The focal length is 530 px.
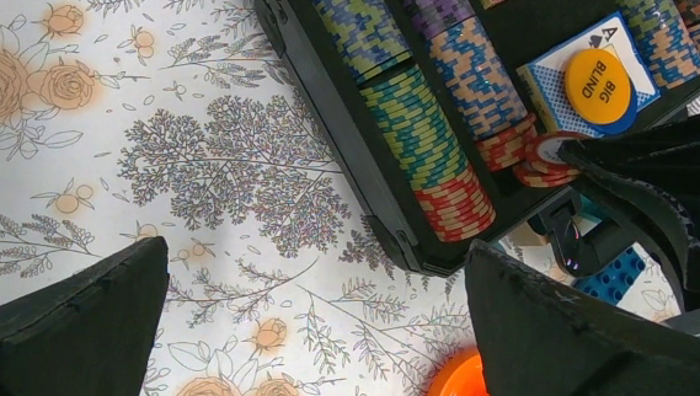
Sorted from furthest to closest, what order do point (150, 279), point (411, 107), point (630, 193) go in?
point (411, 107) → point (630, 193) → point (150, 279)

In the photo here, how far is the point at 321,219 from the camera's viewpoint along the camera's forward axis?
33.9 centimetres

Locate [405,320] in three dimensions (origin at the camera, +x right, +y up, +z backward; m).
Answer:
(0.036, -0.081, -0.354)

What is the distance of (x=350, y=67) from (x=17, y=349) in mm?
246

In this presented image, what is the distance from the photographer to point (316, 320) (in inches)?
13.08

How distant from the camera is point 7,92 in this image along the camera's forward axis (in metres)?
0.28

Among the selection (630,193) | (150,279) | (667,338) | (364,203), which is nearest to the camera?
(667,338)

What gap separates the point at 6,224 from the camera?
274 millimetres

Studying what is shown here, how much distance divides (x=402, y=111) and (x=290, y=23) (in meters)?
0.08

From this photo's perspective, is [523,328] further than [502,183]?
No

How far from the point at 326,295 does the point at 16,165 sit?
19.4 centimetres

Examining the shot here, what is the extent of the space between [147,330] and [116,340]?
0.068 feet

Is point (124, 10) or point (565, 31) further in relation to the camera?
point (565, 31)

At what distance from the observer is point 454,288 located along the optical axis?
369 millimetres

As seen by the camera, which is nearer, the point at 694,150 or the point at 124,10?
the point at 694,150

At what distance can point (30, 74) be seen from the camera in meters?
0.28

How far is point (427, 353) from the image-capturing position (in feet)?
1.17

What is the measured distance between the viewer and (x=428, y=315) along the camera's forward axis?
360mm

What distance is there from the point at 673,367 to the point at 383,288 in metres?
0.29

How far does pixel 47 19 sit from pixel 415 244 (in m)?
0.25

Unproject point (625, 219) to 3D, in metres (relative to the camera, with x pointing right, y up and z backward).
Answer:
(0.131, -0.010, -0.259)

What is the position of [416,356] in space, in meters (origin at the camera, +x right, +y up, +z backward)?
(0.043, -0.104, -0.355)

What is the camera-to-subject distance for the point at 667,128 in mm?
266
